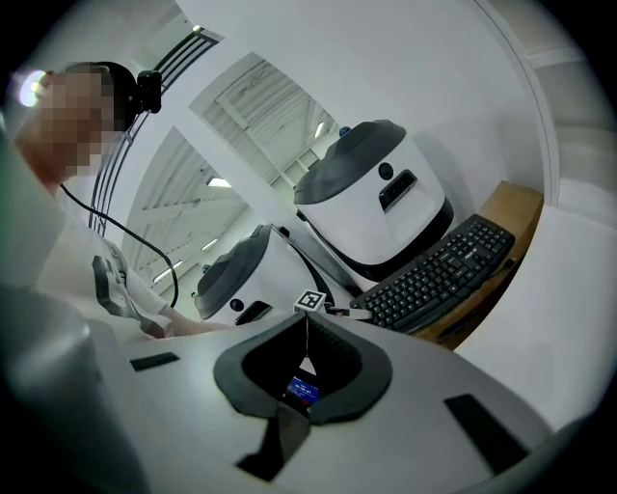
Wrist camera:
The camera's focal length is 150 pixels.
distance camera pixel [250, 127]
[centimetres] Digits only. 200.5
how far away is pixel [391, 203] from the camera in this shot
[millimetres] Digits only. 406
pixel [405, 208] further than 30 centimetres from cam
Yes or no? Yes.
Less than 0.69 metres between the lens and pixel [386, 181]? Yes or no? Yes.
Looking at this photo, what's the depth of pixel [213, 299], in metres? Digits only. 0.452
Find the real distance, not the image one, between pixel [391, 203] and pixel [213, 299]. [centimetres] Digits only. 68.0
